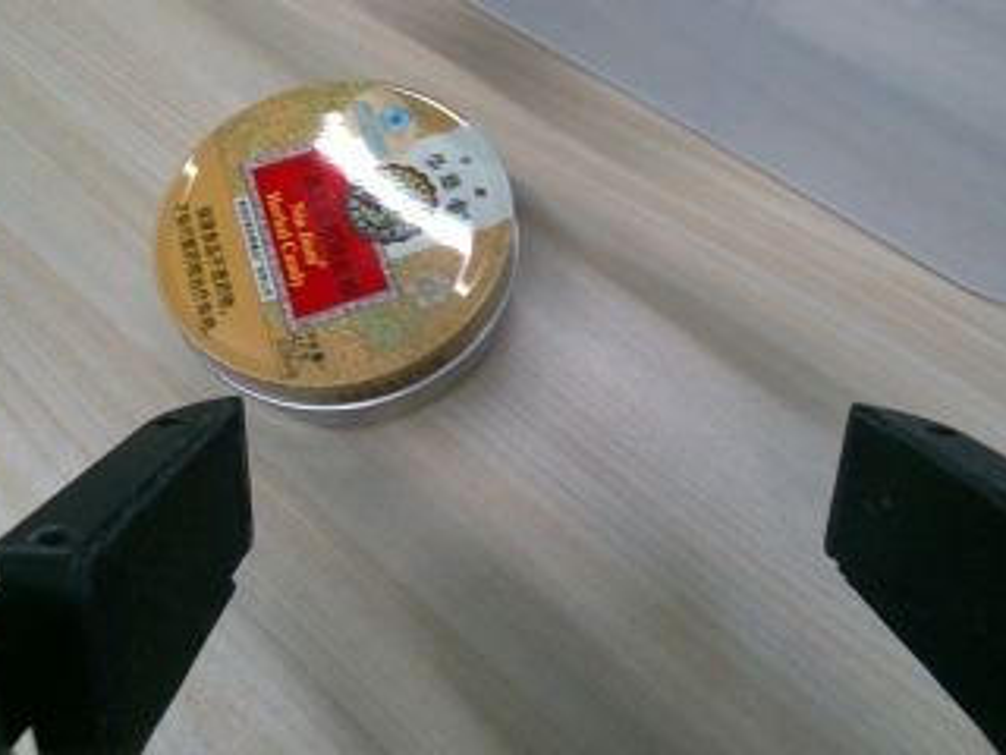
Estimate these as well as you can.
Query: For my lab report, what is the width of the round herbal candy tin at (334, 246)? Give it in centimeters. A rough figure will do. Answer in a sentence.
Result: A grasp on the round herbal candy tin at (334, 246) requires a jaw opening of about 7 cm.
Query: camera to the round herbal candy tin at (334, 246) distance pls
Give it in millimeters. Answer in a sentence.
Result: The camera sees the round herbal candy tin at (334, 246) at a depth of 129 mm.
